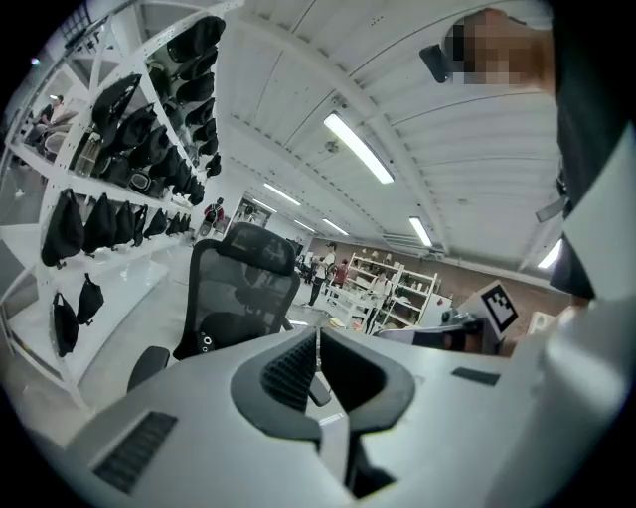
The z-distance from the camera to the spot at pixel (259,334) is 0.65 m.
Checking the spot at pixel (376,136) against the spot at pixel (313,174), the farther from the camera turns out to be the spot at pixel (313,174).
With the spot at pixel (414,170) set to zero depth, the spot at pixel (447,296) sits at 1.33 m.
Measured point to point, the spot at pixel (376,136) and the spot at pixel (397,217) are 2.34 m apart.
Of the two, the spot at pixel (413,150) and the spot at pixel (397,217), the one nearest the camera is the spot at pixel (413,150).
The distance separating the spot at pixel (313,174) and the spot at pixel (447,296) is roughly 4.54 m.
The Euclidean distance from the spot at pixel (413,150) to the spot at pixel (259,334) measures 2.55 m.
